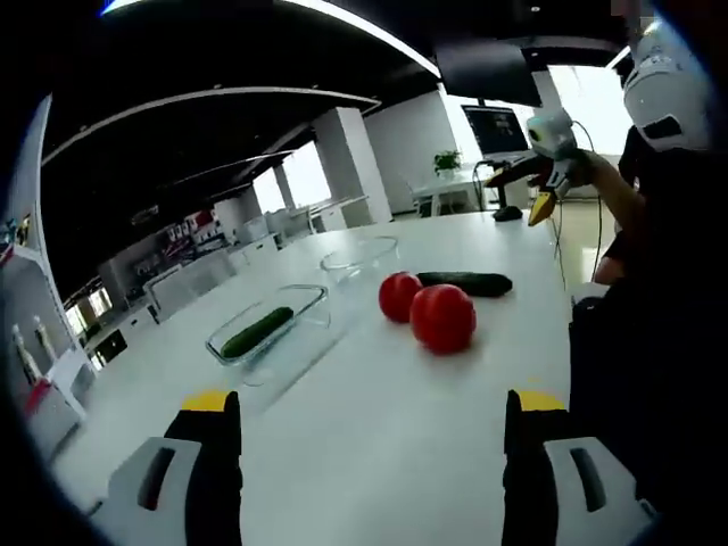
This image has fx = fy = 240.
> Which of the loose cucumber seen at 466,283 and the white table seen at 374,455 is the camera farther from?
loose cucumber
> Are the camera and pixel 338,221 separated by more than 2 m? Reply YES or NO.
YES
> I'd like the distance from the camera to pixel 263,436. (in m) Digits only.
0.190
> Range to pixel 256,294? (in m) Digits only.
0.643
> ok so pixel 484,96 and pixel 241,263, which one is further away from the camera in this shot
pixel 241,263
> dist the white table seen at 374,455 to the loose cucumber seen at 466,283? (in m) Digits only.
0.254
